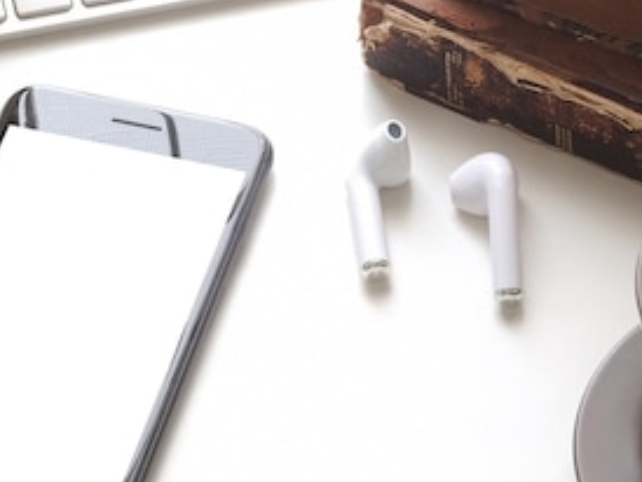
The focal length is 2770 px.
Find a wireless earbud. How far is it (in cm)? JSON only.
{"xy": [366, 195], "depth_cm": 71.8}
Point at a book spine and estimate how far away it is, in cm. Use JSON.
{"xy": [530, 99], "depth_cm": 71.5}
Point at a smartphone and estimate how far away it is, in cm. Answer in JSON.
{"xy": [50, 335], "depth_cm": 70.4}
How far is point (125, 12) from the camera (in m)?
0.76
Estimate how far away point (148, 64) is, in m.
0.75
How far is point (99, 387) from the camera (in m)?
0.69
